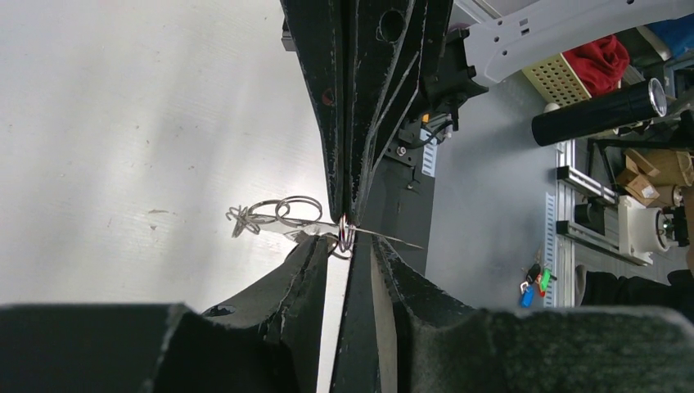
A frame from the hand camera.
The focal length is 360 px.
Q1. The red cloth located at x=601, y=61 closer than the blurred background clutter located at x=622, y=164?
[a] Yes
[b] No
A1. [a] Yes

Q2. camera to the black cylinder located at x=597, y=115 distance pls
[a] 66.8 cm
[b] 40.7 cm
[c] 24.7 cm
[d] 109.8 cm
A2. [a] 66.8 cm

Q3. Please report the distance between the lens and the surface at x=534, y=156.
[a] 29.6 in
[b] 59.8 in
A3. [a] 29.6 in

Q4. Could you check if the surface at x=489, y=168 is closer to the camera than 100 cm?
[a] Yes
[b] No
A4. [a] Yes

